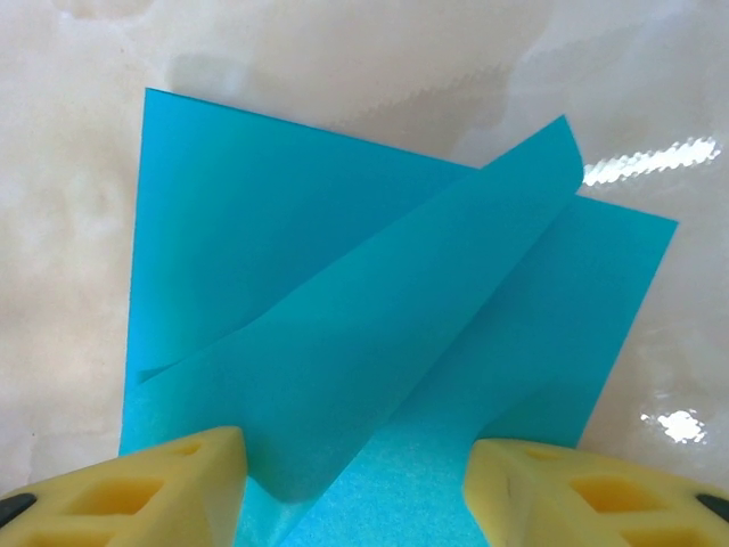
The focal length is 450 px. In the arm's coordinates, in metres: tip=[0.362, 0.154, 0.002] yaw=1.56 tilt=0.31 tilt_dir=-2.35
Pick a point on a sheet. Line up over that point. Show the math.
Sheet: at (286, 252)
Going straight down, the gripper lands at: (368, 447)
Error right in the picture ≈ -0.014 m
Error up in the picture ≈ 0.042 m
Picture right, in the arm's axes = (cos(yaw), sin(yaw)) = (cos(1.56), sin(1.56)) = (0.011, 1.000)
Picture up, in the arm's axes = (-sin(yaw), cos(yaw)) = (-1.000, 0.011)
Move = error right × picture right + error up × picture up = -0.014 × (0.011, 1.000) + 0.042 × (-1.000, 0.011) = (-0.042, -0.014) m
New position = tip + move = (0.362, 0.154) + (-0.042, -0.014) = (0.320, 0.140) m
Length of the move = √((-0.042)² + (-0.014)²) = 0.044 m
Lined up already (within 0.02 m)? 0.044 ≥ 0.02, so no
